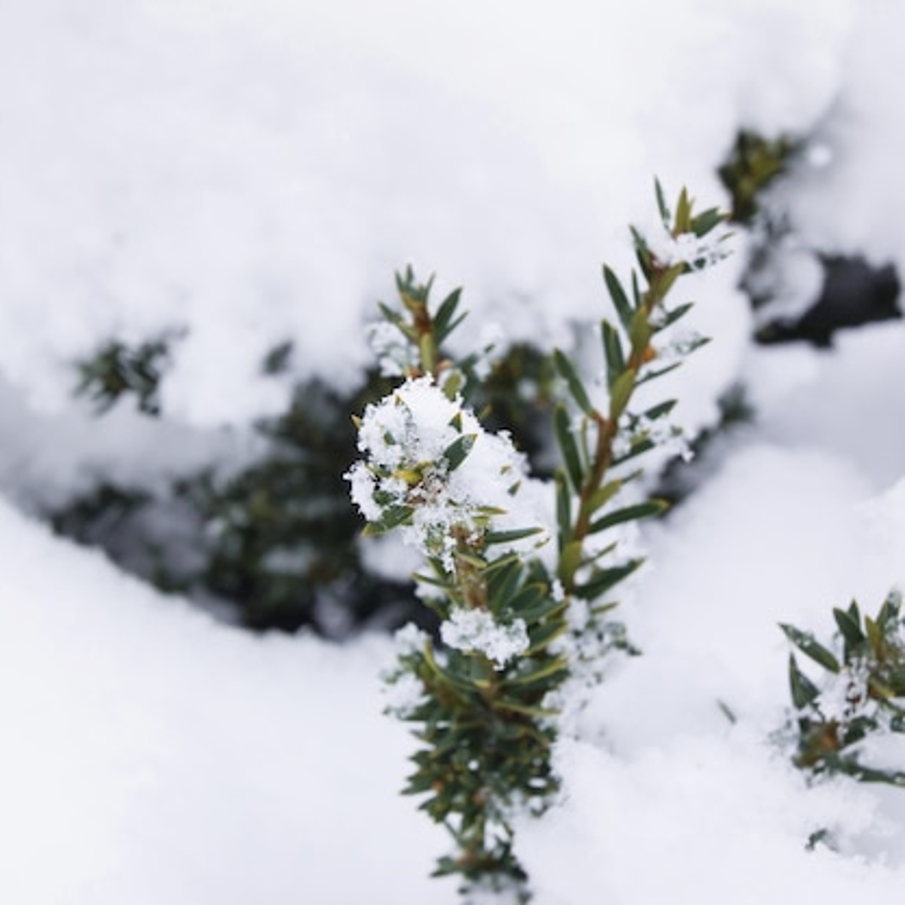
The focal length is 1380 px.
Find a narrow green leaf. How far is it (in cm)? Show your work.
Location: (567, 445)
Endpoints: (556, 406), (580, 485)
Span in pixels = √((580 - 556)² + (485 - 406)²) = 83 px
Actual span ≈ 2.0 cm
Depth = focal length × actual span / span in pixels = 1380 × 2.0 / 83 = 33.3 cm
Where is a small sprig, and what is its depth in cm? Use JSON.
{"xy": [860, 686], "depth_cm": 32.4}
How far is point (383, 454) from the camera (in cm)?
25.5
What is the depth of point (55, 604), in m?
0.47
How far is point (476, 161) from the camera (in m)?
0.47
